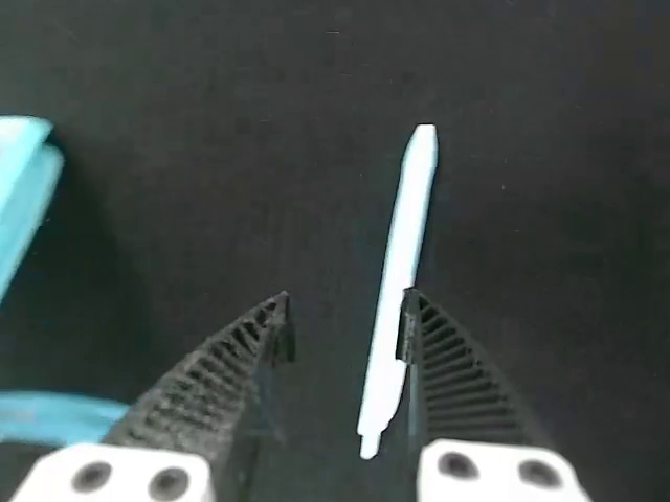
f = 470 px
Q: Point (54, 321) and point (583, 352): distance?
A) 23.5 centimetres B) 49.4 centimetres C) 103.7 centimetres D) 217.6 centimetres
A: A) 23.5 centimetres
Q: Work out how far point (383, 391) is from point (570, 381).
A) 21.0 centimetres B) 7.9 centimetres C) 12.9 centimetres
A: B) 7.9 centimetres
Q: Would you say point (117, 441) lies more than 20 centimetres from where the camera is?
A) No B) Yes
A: A) No
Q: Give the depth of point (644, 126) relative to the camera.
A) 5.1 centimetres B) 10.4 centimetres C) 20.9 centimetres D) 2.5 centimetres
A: C) 20.9 centimetres
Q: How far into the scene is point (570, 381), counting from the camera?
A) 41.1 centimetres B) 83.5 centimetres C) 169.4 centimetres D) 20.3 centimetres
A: D) 20.3 centimetres
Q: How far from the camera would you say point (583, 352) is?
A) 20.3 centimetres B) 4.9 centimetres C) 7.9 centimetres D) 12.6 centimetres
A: A) 20.3 centimetres
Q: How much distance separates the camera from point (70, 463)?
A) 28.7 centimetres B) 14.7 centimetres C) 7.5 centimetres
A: C) 7.5 centimetres
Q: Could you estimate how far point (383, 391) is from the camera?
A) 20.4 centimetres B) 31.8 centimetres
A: A) 20.4 centimetres
